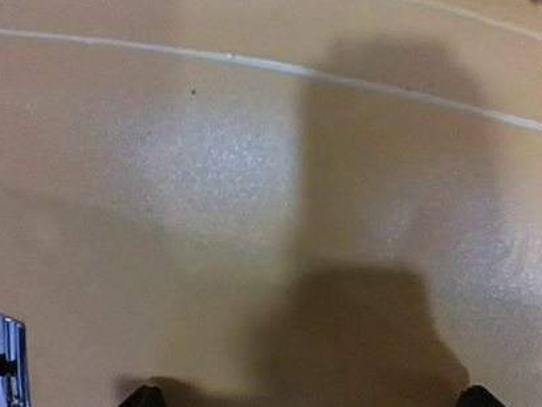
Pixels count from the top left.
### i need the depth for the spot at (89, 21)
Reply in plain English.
86 millimeters, roughly.

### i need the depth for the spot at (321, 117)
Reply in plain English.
84 millimeters, roughly.

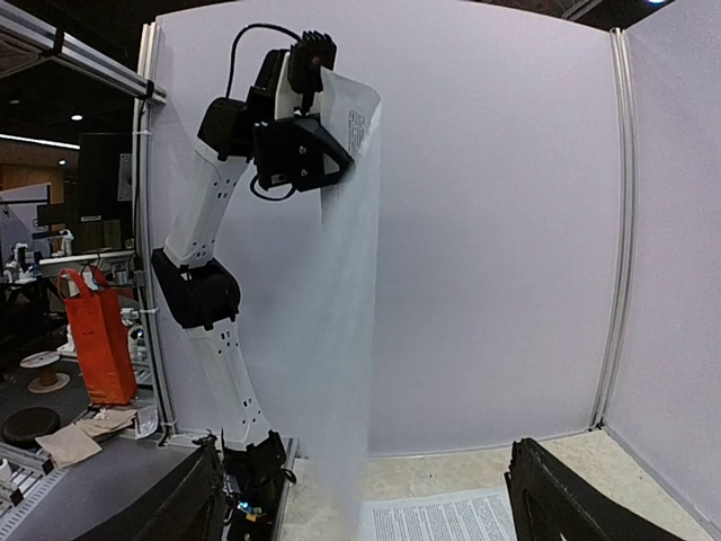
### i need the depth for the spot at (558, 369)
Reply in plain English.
770 millimeters, roughly.

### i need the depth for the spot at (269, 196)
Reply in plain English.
687 millimeters, roughly.

